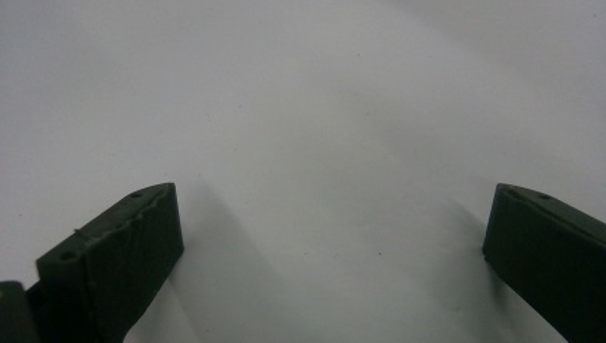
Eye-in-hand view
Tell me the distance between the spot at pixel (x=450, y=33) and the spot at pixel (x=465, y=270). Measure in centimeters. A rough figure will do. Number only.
10
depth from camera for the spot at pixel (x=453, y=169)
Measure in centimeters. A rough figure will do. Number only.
11
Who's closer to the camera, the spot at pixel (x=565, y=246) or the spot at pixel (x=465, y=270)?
spot at pixel (x=565, y=246)
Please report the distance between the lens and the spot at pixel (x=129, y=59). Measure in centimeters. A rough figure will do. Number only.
13
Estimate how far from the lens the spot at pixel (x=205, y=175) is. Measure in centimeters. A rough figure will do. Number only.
11
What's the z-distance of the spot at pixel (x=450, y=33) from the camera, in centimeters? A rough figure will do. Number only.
14
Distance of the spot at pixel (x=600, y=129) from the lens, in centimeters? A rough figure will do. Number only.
11
